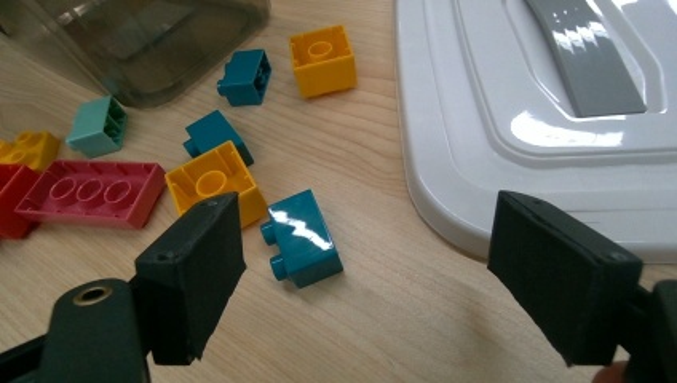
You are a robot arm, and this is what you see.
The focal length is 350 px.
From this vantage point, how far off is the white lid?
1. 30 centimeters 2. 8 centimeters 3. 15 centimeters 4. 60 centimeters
3
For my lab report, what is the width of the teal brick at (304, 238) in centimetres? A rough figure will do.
2 centimeters.
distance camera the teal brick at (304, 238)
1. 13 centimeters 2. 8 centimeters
1
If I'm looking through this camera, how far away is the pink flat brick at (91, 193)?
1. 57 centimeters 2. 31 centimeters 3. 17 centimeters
3
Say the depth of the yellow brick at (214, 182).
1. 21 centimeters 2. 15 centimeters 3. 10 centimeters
2
